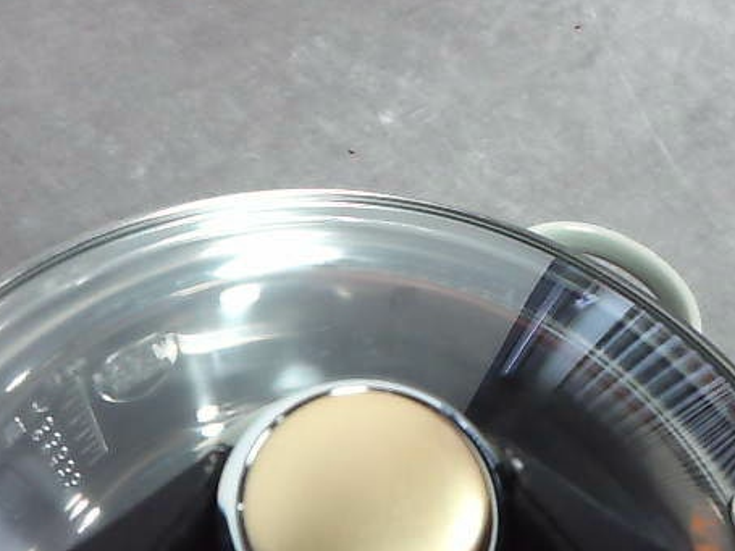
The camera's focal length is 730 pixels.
Q: Depth estimate for the spot at (514, 118), please. (Unit: cm) Reply in plain English.
A: Roughly 47.7 cm.
Q: Depth estimate for the spot at (690, 46), please. (Unit: cm) Reply in plain English.
A: Roughly 54.5 cm.
Q: Depth estimate for the spot at (414, 433), please. (Unit: cm) Reply in plain English.
A: Roughly 11.0 cm.
Q: Depth estimate for the spot at (231, 238), please. (Unit: cm) Reply in plain English.
A: Roughly 18.4 cm.
Q: Depth estimate for the spot at (601, 294), please. (Unit: cm) Reply in plain English.
A: Roughly 18.0 cm.
